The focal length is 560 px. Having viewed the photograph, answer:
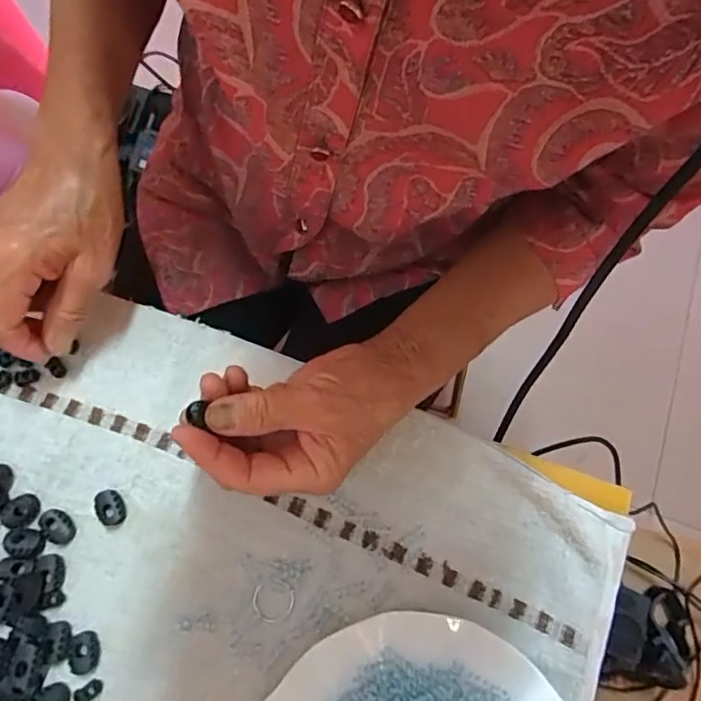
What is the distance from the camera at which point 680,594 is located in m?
0.585

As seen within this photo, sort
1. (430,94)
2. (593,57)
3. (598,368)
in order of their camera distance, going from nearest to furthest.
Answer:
(593,57)
(430,94)
(598,368)

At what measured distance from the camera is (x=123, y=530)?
0.355 meters

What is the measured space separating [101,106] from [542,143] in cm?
26.0

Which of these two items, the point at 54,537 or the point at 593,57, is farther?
the point at 54,537

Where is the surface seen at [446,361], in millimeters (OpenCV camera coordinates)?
(59, 7, 341)

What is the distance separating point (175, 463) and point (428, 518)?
0.168 metres

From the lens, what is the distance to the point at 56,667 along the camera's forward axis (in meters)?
0.329

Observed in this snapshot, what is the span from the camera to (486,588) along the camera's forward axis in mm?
345

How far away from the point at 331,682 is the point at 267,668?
0.041 metres

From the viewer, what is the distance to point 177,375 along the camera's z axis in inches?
15.09

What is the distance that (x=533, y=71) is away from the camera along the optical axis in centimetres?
25.1

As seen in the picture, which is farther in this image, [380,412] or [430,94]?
[380,412]

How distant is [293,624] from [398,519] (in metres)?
0.089

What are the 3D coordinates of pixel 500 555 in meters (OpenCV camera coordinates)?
(0.094, 0.129, 0.352)

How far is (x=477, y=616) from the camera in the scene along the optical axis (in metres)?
0.336

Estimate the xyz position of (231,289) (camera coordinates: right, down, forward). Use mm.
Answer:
(-100, -52, 473)

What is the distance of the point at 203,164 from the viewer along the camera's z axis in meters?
0.446

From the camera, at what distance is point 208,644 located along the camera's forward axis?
335mm

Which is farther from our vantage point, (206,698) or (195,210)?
(195,210)

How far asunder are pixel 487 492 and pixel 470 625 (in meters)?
0.079

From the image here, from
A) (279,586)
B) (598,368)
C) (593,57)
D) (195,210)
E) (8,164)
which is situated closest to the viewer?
(593,57)

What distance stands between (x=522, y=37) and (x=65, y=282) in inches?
11.00
